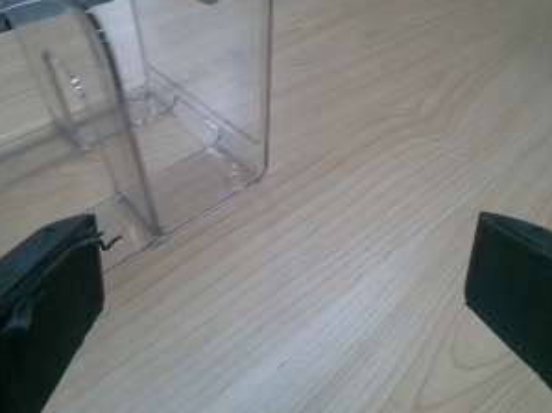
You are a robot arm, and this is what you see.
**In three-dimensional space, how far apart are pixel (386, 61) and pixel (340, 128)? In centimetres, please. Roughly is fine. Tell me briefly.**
Around 11 cm.

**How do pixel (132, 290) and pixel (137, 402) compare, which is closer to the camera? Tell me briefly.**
That would be pixel (137, 402).

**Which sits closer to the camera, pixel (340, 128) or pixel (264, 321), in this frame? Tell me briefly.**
That would be pixel (264, 321).

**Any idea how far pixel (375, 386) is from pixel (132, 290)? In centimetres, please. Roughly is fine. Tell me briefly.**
About 12 cm, straight-line.

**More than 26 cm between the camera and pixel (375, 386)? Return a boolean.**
False

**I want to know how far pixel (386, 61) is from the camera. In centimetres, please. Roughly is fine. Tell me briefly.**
It's about 36 cm away.

